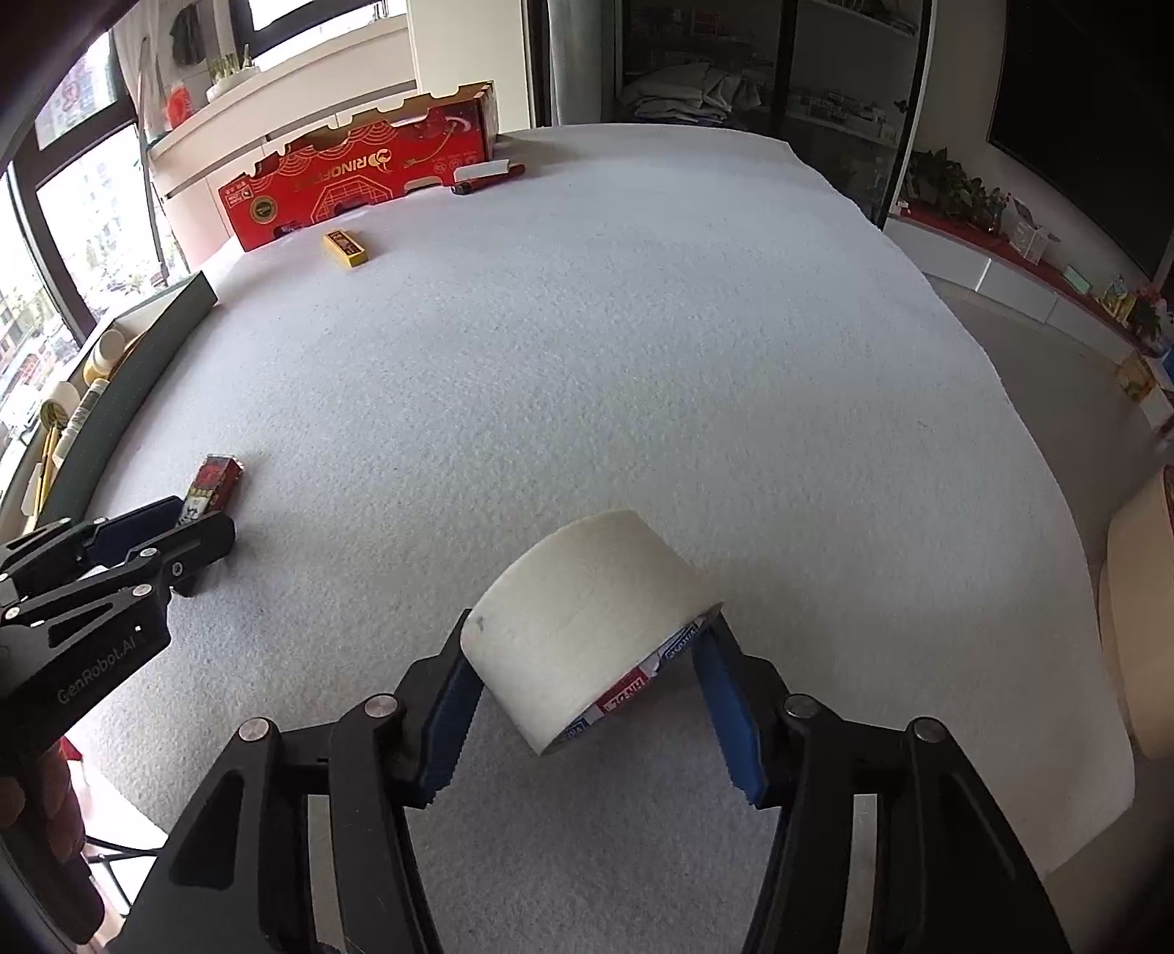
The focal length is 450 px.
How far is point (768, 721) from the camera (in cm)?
7.3
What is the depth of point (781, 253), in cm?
24.5
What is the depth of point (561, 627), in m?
0.082
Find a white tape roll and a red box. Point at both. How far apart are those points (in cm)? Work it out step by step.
White tape roll: at (572, 630), depth ≈ 8.1 cm
Red box: at (381, 157), depth ≈ 29.5 cm
Difference across the image ≈ 39.4 cm
Depth difference = 29.5 - 8.1 = 21.4 cm
Distance = √(difference across the image² + depth difference²) = √(39.4² + 21.4²) = 44.8 cm
